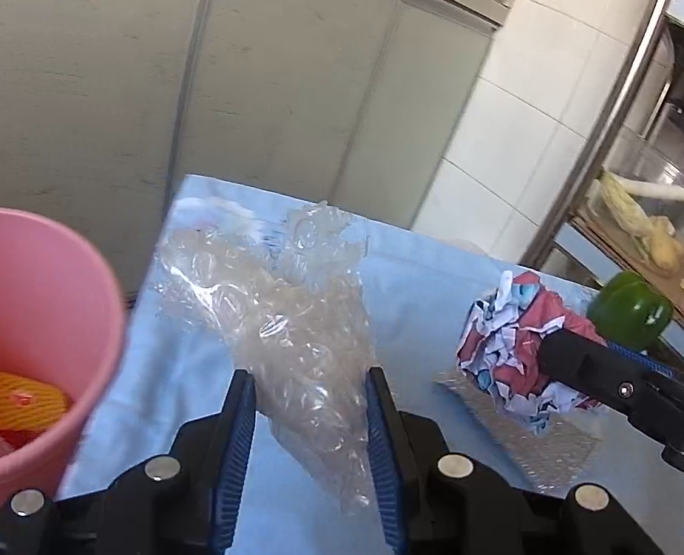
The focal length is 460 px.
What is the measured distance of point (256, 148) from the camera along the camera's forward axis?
0.783m

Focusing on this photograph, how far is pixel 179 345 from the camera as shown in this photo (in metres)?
0.252

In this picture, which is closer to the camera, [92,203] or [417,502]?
[417,502]

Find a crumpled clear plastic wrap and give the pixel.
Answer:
(290, 328)

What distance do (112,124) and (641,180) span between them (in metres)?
0.825

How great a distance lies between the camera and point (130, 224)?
70.7cm

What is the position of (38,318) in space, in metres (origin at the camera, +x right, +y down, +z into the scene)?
(-0.247, 0.035, 0.313)

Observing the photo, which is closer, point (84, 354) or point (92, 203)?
point (84, 354)

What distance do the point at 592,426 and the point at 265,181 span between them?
70.5 cm

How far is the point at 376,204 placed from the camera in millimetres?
1147

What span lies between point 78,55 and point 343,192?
66.3cm

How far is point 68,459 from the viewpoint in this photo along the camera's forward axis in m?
0.185

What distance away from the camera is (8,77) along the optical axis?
0.420m

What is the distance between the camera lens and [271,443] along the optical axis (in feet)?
0.751

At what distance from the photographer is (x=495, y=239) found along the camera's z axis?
1.156 m

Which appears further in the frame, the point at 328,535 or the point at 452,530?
the point at 328,535

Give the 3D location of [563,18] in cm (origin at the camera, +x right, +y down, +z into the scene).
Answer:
(53.1, -59.9, 85.6)

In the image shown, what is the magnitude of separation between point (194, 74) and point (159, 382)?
539mm
